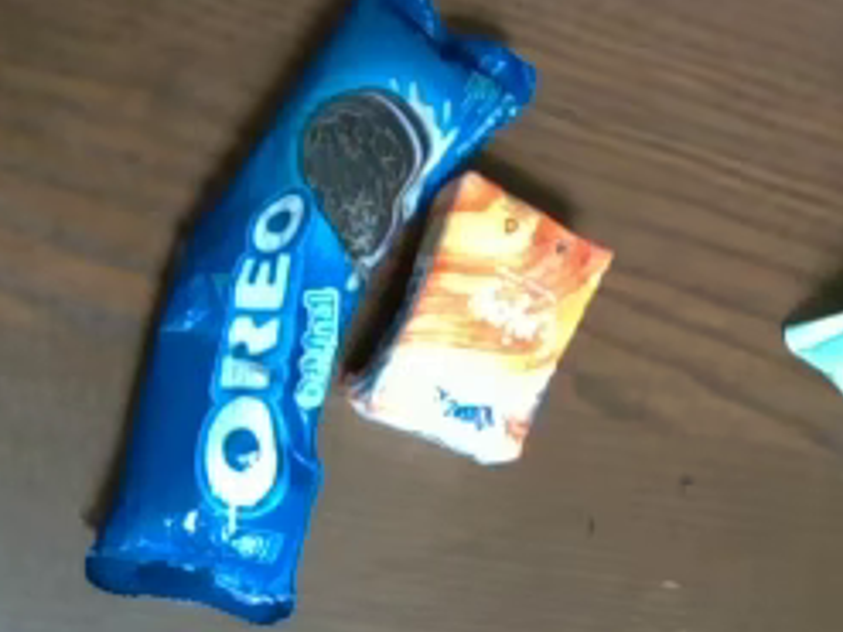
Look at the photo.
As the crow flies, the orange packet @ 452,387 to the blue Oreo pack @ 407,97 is 8.1 cm.
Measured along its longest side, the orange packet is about 7.0 cm.
